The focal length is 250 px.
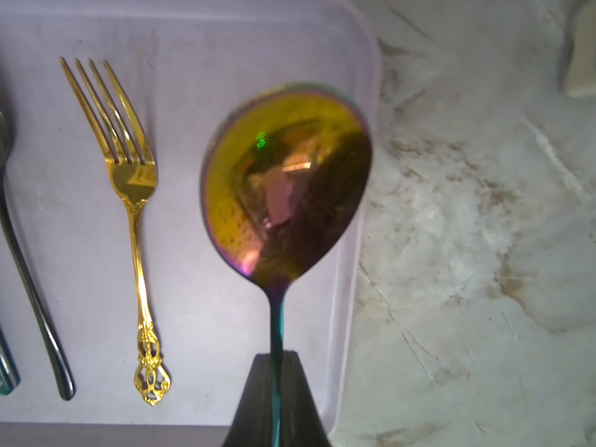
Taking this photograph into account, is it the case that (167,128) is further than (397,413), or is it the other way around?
(397,413)

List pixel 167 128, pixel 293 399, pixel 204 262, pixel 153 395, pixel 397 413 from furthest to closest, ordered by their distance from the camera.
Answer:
pixel 397 413, pixel 153 395, pixel 204 262, pixel 167 128, pixel 293 399

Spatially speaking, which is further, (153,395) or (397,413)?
(397,413)

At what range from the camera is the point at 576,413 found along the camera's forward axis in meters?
0.22

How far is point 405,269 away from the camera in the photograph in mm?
171

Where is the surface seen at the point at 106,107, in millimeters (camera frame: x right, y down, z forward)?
(-102, -57, 126)

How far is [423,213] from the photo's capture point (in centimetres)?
16.2

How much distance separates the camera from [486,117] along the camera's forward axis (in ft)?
0.49

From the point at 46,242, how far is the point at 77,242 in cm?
1.9

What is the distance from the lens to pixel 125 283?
154mm

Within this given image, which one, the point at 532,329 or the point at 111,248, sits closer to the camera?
the point at 111,248

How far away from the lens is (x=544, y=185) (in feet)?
0.54

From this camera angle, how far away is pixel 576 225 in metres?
0.17

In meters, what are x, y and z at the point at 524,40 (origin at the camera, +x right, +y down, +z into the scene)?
(0.115, -0.088, 0.140)

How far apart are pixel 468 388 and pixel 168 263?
0.771 ft

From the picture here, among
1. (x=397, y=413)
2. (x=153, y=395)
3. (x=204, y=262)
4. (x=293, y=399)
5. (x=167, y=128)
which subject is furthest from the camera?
(x=397, y=413)

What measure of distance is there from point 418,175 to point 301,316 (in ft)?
0.36

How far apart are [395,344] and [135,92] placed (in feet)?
0.72

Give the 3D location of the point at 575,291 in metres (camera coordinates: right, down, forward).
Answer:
(0.185, 0.043, 0.187)

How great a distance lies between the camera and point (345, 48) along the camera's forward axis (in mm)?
131

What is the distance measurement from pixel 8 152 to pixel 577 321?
37.1 centimetres

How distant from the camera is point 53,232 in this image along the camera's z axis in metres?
0.14

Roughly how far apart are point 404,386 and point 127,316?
205 millimetres
